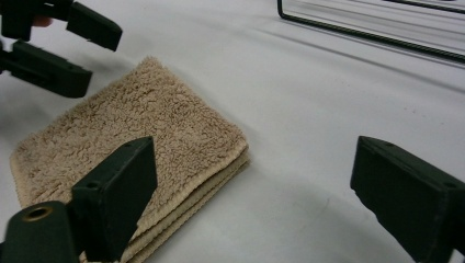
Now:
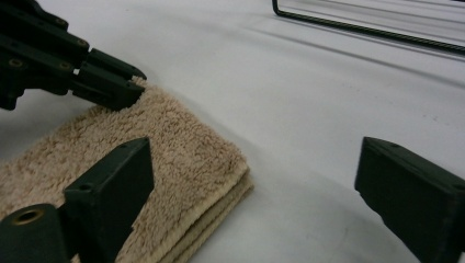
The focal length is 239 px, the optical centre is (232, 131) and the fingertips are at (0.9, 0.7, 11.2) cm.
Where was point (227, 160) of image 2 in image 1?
[230, 139]
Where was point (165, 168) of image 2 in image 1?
[174, 143]
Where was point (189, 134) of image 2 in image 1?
[197, 116]
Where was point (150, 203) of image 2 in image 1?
[158, 169]
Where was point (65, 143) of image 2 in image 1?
[82, 119]
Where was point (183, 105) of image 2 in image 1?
[192, 90]
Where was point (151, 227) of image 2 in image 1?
[159, 189]
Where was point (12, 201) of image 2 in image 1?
[38, 165]
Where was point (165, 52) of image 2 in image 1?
[177, 45]
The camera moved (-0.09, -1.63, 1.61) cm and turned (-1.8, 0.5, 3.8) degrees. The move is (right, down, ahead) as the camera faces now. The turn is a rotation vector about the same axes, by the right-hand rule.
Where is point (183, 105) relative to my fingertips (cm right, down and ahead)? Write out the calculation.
Match in image 1: (192, 90)
Lens distortion: small
With the camera's turn undone = (192, 90) rotated by (1.8, -0.5, -3.8) degrees = (187, 85)
Disparity in y = 85 - 105 = -20 px
Pixels from centre = 85 - 131 = -46 px
Depth = (focal length * move down - pixels from centre * move ahead) / disparity = (239 * (-1.63) - (-46) * 1.61) / (-20) = (-389.57 - (-74.06)) / (-20) = -315.51 / (-20) = 15.8 cm
Right of the camera = (x - centre x) * depth / focal length = (183 - 232) * 15.8 / 239 = -3.2 cm
Down from the camera = (y - centre y) * depth / focal length = (105 - 131) * 15.8 / 239 = -1.7 cm
From the fingertips = (right, down, depth) - fingertips = (-3.2, -1.7, 15.8) - (0.9, 0.7, 11.2) = (-4.1, -2.4, 4.6) cm
Between the fingers? no
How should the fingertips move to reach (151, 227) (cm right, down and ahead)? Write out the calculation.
Match in image 1: (159, 189)
Lens distortion: small
With the camera's turn undone = (159, 189) rotated by (1.8, -0.5, -3.8) degrees = (161, 186)
Disparity in y = 186 - 227 = -41 px
Pixels from centre = 186 - 131 = 55 px
Depth = (focal length * move down - pixels from centre * move ahead) / disparity = (239 * (-1.63) - 55 * 1.61) / (-41) = (-389.57 - 88.55) / (-41) = -478.12 / (-41) = 11.7 cm
Right of the camera = (x - centre x) * depth / focal length = (151 - 232) * 11.7 / 239 = -4.0 cm
Down from the camera = (y - centre y) * depth / focal length = (227 - 131) * 11.7 / 239 = 4.7 cm
From the fingertips = (right, down, depth) - fingertips = (-4.0, 4.7, 11.7) - (0.9, 0.7, 11.2) = (-4.9, 4.0, 0.5) cm
Between the fingers? no
